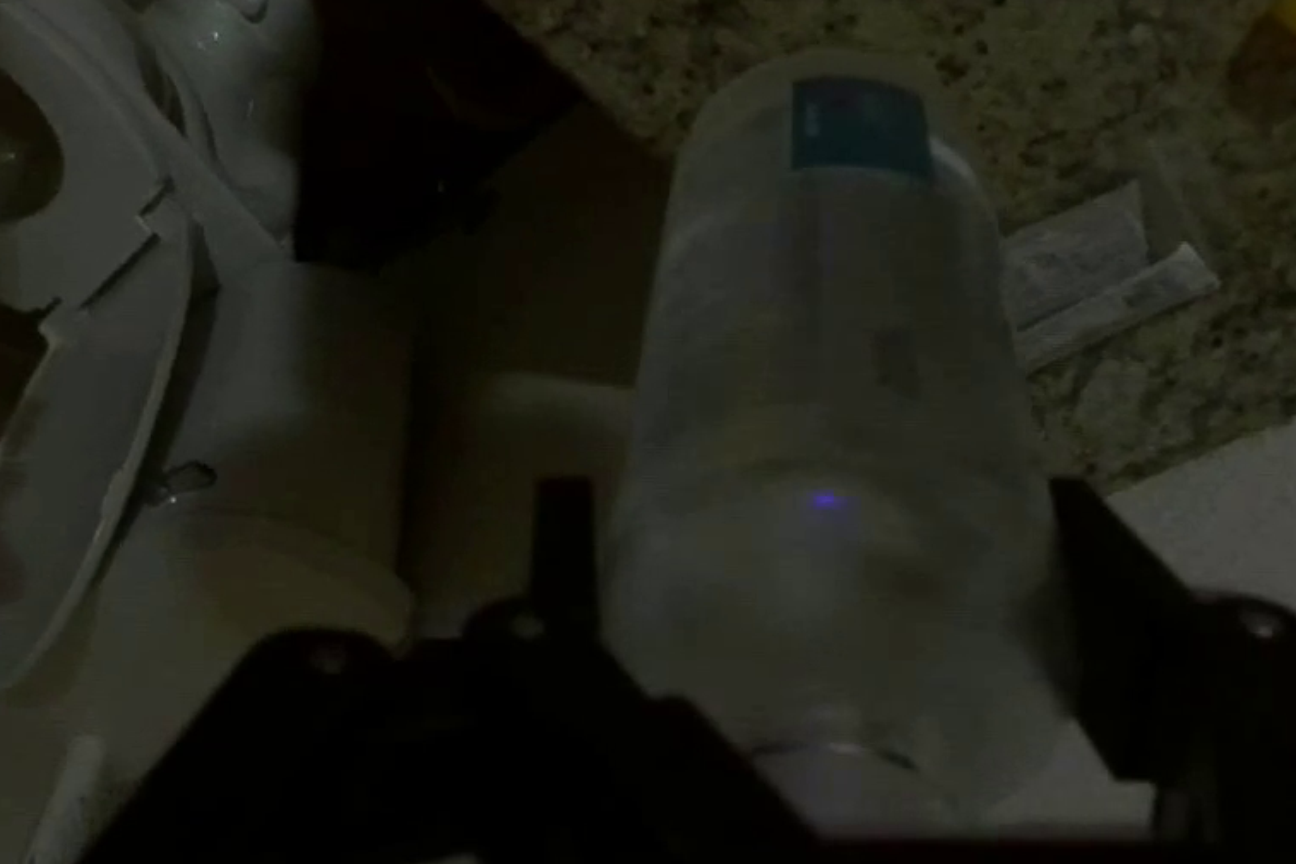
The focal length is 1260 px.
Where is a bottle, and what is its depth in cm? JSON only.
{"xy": [827, 560], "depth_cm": 14.1}
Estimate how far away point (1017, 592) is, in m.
0.142
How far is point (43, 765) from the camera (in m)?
1.341
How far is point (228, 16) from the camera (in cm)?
153.2
